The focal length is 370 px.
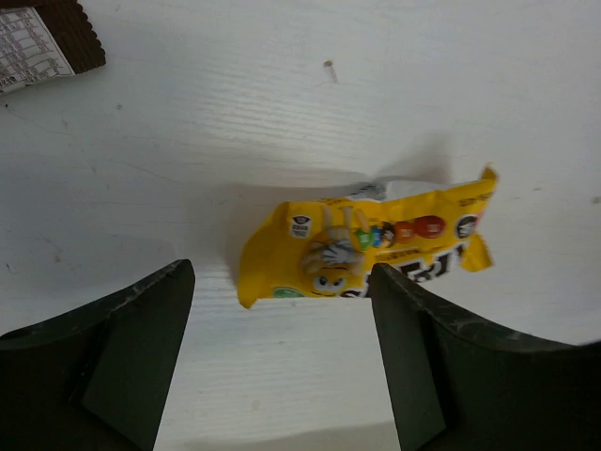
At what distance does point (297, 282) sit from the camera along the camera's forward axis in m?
0.160

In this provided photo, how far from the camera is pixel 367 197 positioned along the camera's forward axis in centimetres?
17.5

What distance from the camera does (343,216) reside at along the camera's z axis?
0.159m

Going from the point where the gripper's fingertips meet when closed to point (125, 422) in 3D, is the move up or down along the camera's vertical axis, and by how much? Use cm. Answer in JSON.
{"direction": "down", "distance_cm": 3.2}

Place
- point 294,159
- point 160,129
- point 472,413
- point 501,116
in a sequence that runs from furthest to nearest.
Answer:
1. point 501,116
2. point 294,159
3. point 160,129
4. point 472,413

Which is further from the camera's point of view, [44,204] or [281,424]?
[281,424]

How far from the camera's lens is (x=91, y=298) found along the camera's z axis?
0.538 feet

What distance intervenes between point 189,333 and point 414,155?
149 mm

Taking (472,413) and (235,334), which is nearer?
(472,413)

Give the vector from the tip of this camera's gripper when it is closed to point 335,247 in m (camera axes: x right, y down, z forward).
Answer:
(0.023, -0.009, 0.008)

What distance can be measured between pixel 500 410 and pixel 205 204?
138mm

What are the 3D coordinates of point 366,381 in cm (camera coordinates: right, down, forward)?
(4.7, 9.7, 23.4)

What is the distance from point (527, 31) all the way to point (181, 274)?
21.6cm

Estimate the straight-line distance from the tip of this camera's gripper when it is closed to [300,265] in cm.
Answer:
1.2

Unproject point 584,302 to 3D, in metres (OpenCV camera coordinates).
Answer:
(0.227, 0.057, 0.284)

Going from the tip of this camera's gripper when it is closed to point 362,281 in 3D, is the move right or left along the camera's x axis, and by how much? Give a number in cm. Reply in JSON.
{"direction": "right", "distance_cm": 3.6}

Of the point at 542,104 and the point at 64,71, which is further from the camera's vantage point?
the point at 542,104

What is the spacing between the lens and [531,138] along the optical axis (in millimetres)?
218

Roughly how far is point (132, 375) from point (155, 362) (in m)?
0.015

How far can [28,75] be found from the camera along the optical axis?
5.03 inches

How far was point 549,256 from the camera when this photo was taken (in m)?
0.255

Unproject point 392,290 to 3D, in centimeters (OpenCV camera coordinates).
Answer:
(3.1, 1.9, 11.6)

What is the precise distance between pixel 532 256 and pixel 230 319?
20.6 centimetres

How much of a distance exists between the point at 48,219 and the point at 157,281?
69mm

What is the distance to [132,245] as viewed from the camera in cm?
16.3

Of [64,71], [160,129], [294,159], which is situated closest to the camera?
[64,71]

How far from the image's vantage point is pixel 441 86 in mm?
189
